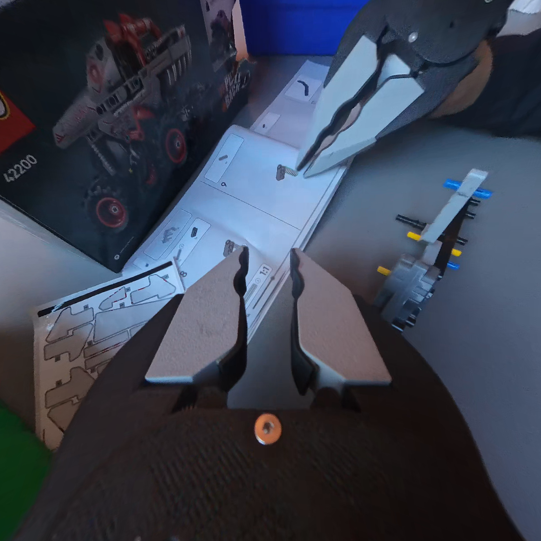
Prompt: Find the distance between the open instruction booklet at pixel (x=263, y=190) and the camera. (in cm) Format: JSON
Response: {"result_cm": 22.1}

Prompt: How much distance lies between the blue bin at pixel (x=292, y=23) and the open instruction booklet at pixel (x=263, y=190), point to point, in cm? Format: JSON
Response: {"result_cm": 27.5}

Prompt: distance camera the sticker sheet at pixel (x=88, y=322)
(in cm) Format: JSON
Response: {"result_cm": 18.1}

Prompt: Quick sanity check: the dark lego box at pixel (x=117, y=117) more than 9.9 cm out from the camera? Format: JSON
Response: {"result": true}

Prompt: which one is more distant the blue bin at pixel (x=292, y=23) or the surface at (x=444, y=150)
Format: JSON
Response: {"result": "blue bin at pixel (x=292, y=23)"}

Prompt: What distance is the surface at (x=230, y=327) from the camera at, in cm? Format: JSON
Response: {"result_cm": 7.9}

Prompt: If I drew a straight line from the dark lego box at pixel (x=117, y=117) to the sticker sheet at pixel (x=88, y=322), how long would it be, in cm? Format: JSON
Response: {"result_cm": 15.2}

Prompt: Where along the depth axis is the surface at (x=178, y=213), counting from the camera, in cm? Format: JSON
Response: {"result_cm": 22.3}

